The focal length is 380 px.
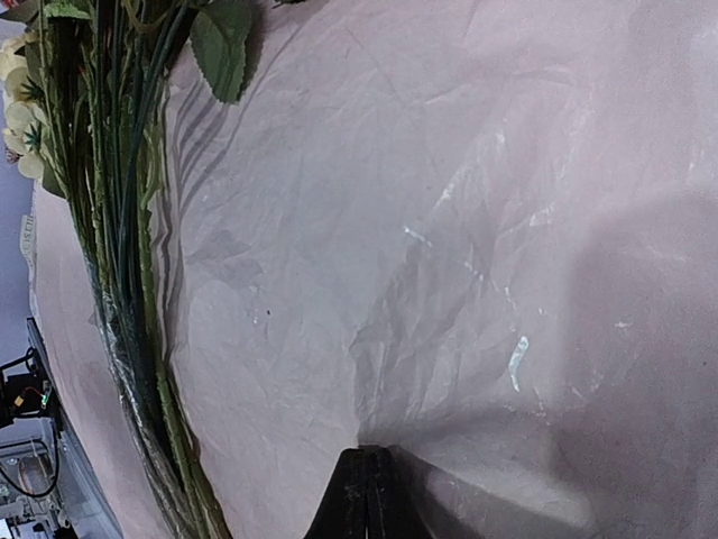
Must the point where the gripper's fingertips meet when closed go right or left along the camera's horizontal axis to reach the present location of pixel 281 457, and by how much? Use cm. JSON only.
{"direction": "left", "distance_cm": 3.0}

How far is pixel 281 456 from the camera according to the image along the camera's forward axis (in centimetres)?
12.2

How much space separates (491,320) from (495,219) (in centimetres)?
2.2

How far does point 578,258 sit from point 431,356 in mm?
41

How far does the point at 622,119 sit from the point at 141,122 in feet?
0.540

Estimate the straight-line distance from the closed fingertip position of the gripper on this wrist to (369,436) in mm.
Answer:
8

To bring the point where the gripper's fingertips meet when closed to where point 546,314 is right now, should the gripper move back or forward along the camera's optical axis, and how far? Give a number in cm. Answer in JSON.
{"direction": "back", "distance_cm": 1.9}

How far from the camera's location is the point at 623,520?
6.1 cm

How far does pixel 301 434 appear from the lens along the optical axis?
115mm

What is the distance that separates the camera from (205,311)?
13.4 centimetres

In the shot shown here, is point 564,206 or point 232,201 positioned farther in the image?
point 232,201

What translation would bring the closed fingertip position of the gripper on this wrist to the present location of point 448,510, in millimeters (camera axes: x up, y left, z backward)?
(-12, -22, 7)

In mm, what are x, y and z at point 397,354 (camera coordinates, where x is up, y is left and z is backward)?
(-22, -9, -94)

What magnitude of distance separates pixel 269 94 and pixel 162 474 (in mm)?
173

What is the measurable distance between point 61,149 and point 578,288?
0.206 meters

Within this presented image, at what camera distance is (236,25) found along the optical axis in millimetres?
123

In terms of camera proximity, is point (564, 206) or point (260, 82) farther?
point (260, 82)

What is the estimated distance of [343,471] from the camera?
7.8 centimetres

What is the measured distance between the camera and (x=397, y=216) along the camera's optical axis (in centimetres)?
9.4

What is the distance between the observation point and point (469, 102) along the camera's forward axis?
83mm

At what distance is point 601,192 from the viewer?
2.64 inches

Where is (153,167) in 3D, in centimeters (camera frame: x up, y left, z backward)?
(4.2, 8.8, -14.2)

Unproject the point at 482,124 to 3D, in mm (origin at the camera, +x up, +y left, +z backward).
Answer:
(33, -28, -81)

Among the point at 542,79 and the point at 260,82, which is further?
the point at 260,82

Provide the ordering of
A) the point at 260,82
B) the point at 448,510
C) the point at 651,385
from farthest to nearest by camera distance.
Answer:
1. the point at 260,82
2. the point at 448,510
3. the point at 651,385

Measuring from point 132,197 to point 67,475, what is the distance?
2.057 feet

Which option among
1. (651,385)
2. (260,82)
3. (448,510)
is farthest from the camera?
(260,82)
